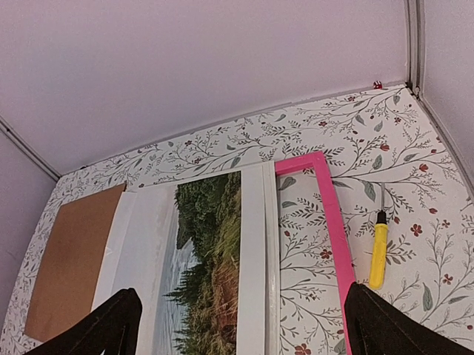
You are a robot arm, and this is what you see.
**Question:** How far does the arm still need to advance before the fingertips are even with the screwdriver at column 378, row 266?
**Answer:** 0.119 metres

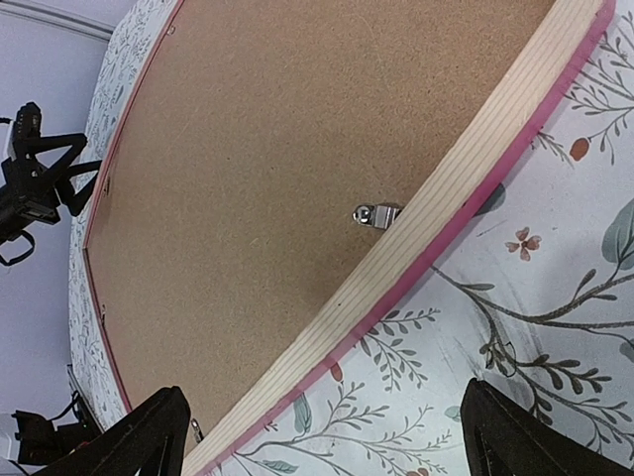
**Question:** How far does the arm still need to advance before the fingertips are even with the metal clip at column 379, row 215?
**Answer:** 0.046 metres

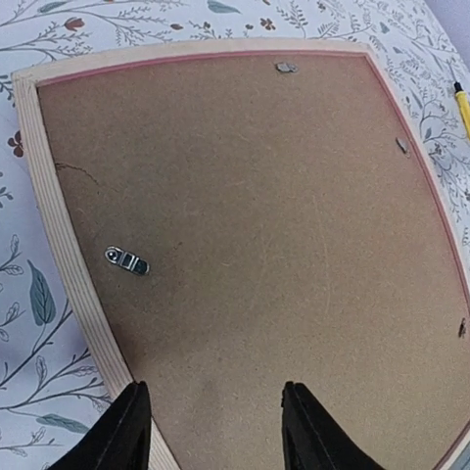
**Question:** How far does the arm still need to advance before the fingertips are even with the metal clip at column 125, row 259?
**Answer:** 0.081 metres

